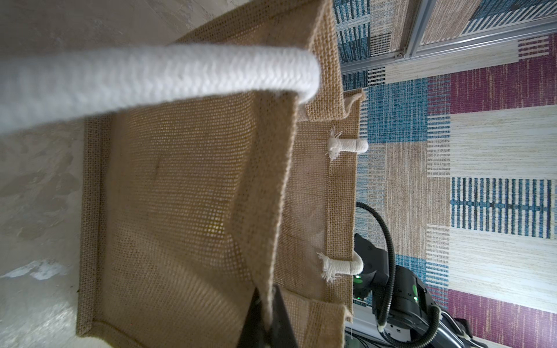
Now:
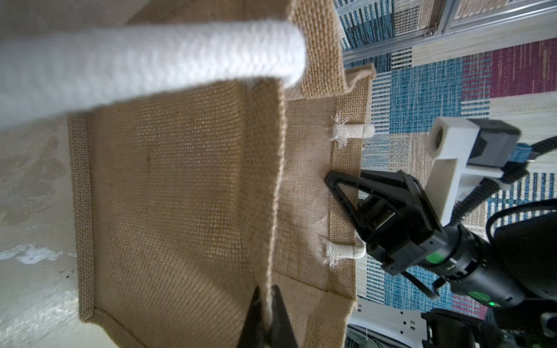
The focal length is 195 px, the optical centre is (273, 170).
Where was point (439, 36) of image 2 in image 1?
[407, 59]
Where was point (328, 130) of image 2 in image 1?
[324, 144]
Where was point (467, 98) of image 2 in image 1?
[432, 113]
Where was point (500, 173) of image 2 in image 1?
moved
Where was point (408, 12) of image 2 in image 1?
[382, 37]
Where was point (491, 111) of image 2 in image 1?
[451, 125]
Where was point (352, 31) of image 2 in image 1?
hidden
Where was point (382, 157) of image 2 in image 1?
[361, 165]
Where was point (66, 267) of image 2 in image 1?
[76, 281]
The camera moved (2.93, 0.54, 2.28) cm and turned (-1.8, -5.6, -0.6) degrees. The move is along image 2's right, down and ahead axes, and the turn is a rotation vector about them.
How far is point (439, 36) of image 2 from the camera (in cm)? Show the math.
Match in image 1: (407, 59)
Lens distortion: small, but non-square pixels can throw off triangulation
Estimated depth ≈ 62.8 cm
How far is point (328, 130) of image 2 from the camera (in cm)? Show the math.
Match in image 1: (324, 144)
Lens distortion: small
Without the rotation = (324, 144) rotated by (1.8, 5.6, 0.6) degrees = (346, 137)
Parallax in x = 346 − 328 = 18 px
Pixels from centre = 346 − 273 = 73 px
Depth = (focal length × move right − pixels from centre × move ahead) ÷ parallax = (195 × 2.93 − 73 × 2.28) ÷ 18 = (571.35 − 166.44) ÷ 18 = 404.91 ÷ 18 = 22.5 cm
